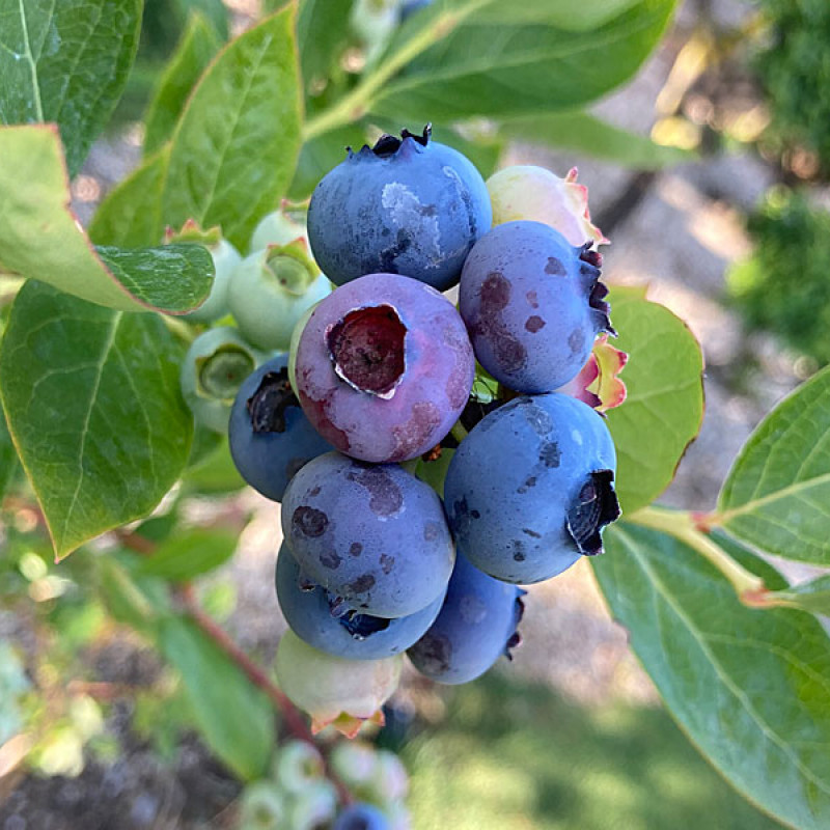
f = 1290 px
Query: Not the length, the width: how wide is the blueberry stem at 701,546 (cm)?
Result: 0.2 centimeters
Query: Does the blueberry cluster at 416,418 or the blueberry stem at 701,546 sit farther from the camera?
1: the blueberry cluster
2: the blueberry stem
Result: 2
Query: Not the length, the width: how wide is the blue blueberry at 531,488 (cm)?
Result: 1.5 centimeters
Query: how long is the blueberry cluster at 416,418 actually, not in the image
1: 1.2 centimeters
2: 4.6 centimeters
3: 2.3 centimeters
Result: 2
Query: Jaw opening for the pale green unripe berry at 275,293 (cm)?
Result: 1.1 centimeters
